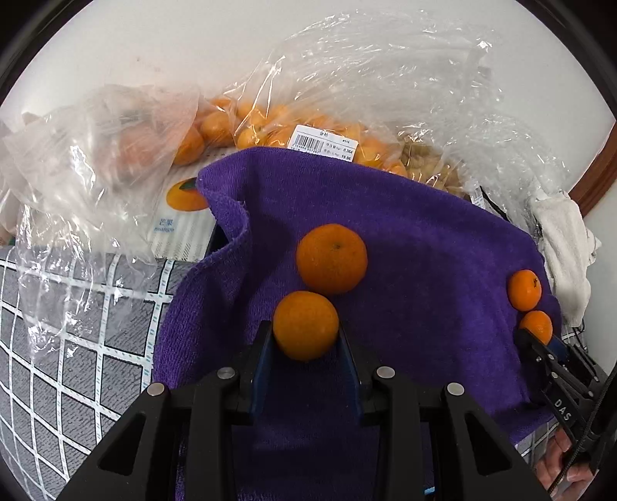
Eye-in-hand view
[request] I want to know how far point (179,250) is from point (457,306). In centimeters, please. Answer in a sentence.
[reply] Measured in 3D, the distance from point (179,250) to point (457,306) is 21.1 centimeters.
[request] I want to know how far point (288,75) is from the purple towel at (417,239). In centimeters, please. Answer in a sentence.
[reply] Measured in 3D, the distance from point (288,75) to the purple towel at (417,239) is 18.9 centimeters.
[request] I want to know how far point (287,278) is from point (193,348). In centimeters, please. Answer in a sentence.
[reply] Measured in 3D, the distance from point (287,278) to point (193,348) is 7.3 centimeters.
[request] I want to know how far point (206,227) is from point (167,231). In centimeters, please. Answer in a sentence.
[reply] Measured in 3D, the distance from point (206,227) to point (167,231) is 3.0 centimeters.
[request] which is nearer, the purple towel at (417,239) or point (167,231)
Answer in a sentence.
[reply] Of the purple towel at (417,239) and point (167,231), the lower depth value goes to point (167,231).
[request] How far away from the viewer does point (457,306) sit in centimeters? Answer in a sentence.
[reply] As far as I can tell, point (457,306) is 15.9 centimeters from the camera.
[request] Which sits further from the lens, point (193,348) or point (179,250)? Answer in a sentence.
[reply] Of point (179,250) and point (193,348), the one with the larger depth is point (179,250).
